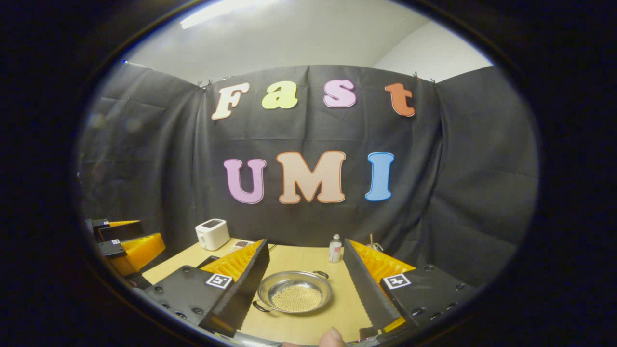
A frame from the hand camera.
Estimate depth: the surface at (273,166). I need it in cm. roughly 86.7cm
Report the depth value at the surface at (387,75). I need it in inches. roughly 30.8in
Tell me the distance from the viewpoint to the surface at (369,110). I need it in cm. roughly 81.2cm
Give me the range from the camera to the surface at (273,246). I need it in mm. roughly 875mm
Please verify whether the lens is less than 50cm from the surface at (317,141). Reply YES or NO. NO
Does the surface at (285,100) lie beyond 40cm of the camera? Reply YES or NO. YES
